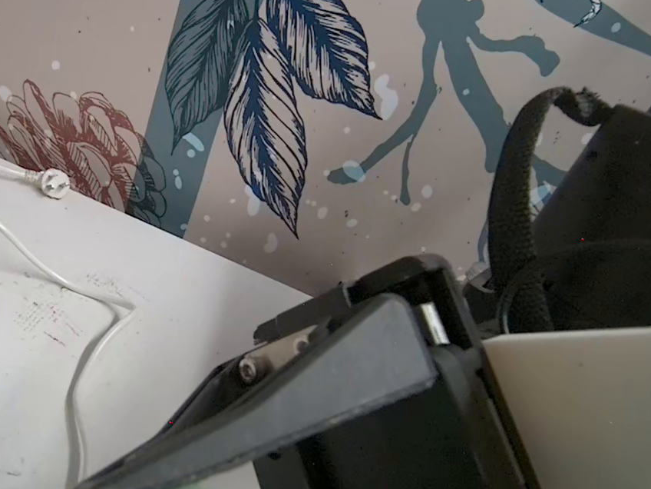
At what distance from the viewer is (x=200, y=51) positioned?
1.947 ft

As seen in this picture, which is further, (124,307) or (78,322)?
(124,307)

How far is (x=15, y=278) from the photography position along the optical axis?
410 millimetres

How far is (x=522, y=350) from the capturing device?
0.137 m

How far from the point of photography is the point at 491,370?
0.143 metres

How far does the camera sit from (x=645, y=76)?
2.100ft

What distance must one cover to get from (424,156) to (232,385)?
1.799 feet

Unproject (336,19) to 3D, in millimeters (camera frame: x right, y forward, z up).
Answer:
(3, 590, 217)

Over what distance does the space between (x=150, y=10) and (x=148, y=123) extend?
0.117 meters

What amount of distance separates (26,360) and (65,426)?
6.5 centimetres

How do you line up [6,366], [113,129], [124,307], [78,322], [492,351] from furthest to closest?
[113,129] > [124,307] > [78,322] > [6,366] > [492,351]

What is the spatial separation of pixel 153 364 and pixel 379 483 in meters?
0.317

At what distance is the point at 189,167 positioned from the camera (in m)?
0.649

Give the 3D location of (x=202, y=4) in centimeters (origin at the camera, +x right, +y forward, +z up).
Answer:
(-13.7, 57.4, 24.2)

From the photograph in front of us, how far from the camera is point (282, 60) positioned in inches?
23.70

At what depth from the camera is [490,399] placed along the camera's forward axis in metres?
0.138

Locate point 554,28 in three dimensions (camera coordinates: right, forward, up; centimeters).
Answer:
(20.8, 61.3, 19.2)

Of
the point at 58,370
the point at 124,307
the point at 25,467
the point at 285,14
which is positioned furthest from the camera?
the point at 285,14

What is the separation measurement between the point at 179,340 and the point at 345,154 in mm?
303

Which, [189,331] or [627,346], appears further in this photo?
[189,331]

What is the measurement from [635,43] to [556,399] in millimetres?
587

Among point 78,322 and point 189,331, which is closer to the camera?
point 78,322

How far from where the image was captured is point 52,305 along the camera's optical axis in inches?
16.04
